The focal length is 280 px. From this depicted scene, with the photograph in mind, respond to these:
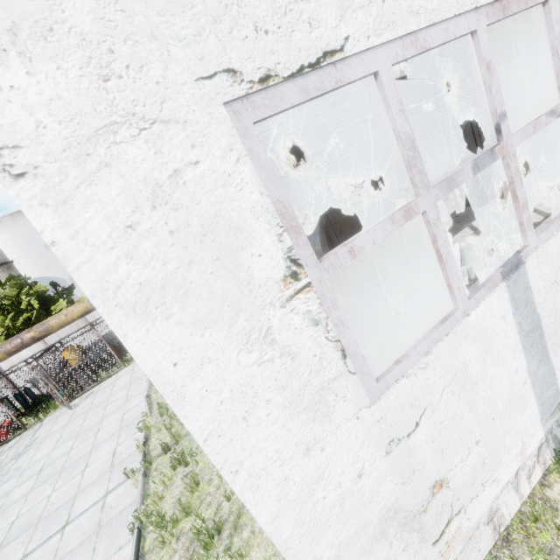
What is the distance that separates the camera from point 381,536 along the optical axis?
250cm

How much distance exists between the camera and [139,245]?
157cm

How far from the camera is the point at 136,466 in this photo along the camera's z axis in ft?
25.1

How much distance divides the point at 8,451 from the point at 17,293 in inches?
457

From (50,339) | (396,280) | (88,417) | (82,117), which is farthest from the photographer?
(50,339)

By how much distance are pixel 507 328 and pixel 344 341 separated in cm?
212

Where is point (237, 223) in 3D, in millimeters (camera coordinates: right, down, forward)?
(-270, -359, 1779)

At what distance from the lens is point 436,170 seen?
13.0m

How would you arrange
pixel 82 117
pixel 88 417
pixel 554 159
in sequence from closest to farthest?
pixel 82 117, pixel 88 417, pixel 554 159

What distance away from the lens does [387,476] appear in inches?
97.4

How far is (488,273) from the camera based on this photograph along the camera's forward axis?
10.0 ft

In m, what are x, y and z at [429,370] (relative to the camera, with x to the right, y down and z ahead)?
(1.38, 0.84, 2.59)

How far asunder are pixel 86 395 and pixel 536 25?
34042 mm

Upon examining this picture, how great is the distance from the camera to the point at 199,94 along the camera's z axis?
1.63m

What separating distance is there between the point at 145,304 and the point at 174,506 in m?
6.42

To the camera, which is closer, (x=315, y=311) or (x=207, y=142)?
(x=207, y=142)

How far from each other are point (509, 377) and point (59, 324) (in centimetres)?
451

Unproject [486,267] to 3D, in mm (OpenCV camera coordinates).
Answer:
(5918, -363, 8008)

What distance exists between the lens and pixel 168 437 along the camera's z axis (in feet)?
26.6

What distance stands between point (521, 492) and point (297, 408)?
3.52 meters

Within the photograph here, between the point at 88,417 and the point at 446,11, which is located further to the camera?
the point at 88,417

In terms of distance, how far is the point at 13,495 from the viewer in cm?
934

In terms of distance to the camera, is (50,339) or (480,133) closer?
(480,133)
